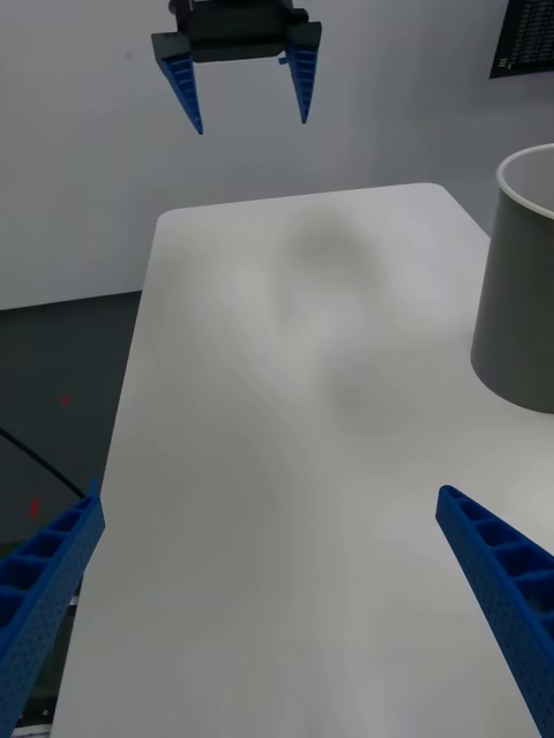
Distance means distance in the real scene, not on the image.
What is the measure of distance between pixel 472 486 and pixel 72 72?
5.028 ft

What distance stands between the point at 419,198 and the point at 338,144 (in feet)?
2.882

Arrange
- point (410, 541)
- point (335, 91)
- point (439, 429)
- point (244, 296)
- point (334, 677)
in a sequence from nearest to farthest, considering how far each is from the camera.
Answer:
point (334, 677), point (410, 541), point (439, 429), point (244, 296), point (335, 91)

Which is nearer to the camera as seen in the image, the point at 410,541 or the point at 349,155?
the point at 410,541

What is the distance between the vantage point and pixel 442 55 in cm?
145.6

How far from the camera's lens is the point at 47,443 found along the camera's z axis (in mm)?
1435

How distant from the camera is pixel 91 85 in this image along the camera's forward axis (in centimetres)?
134.1

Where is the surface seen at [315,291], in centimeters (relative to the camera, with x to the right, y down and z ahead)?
(6.5, -12.2, 67.9)

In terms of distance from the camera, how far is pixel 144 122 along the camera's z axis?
1447 mm

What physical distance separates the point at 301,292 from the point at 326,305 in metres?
0.046

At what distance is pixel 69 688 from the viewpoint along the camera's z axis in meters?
0.323

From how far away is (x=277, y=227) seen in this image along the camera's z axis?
81.8 cm

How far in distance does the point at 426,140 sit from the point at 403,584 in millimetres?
1705

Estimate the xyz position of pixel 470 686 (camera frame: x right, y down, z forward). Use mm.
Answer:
(147, 234, 333)

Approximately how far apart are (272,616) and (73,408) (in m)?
1.337

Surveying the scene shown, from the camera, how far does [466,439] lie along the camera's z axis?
19.01 inches

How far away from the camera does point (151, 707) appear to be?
315mm

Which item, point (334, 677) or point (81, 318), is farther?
point (81, 318)

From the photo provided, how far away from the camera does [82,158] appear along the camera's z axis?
1.499 metres

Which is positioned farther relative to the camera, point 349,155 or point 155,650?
point 349,155

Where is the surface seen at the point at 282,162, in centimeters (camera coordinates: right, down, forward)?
(3.6, -76.9, 164.8)

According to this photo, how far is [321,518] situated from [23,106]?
156.3cm

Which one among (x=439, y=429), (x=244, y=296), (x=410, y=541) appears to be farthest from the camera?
(x=244, y=296)
